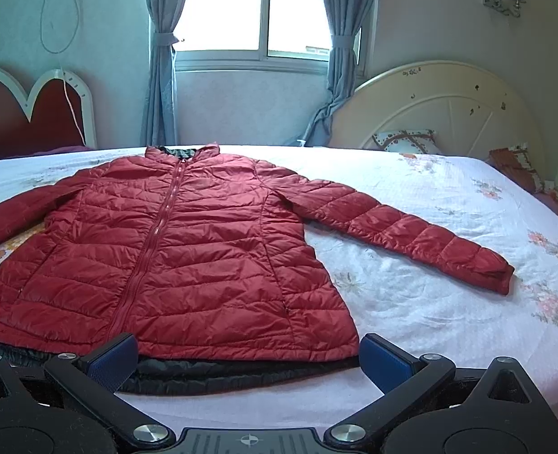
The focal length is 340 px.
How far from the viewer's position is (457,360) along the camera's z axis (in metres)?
0.306

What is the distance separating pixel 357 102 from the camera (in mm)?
1608

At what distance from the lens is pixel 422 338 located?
33.8 cm

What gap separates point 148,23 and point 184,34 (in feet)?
0.639

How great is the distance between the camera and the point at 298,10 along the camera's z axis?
1.443m

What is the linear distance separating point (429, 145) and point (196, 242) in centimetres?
157.7

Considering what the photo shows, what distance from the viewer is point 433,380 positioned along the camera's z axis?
0.246 feet

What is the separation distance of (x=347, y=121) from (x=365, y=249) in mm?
1321

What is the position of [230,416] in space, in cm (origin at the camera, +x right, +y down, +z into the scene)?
(-3.8, 15.5, 24.2)

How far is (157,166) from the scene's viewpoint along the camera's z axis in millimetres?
672

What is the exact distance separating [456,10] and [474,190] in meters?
1.344

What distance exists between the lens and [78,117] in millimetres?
1424

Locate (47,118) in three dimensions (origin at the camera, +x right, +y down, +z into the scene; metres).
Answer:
(-1.176, -0.595, 1.366)

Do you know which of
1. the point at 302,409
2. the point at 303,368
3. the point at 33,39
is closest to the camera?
the point at 302,409

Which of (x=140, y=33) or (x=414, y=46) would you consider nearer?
(x=140, y=33)

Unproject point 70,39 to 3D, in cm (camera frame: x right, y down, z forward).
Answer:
(-100.0, -96.8, 123.6)

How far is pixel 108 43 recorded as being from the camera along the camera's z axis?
130.7 centimetres

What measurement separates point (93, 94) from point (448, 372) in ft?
5.929

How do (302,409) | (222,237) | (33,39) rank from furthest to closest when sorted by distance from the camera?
(33,39) > (222,237) > (302,409)

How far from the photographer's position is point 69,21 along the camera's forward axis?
1.185 m

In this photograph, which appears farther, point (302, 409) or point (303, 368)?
point (303, 368)

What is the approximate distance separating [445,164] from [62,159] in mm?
1114
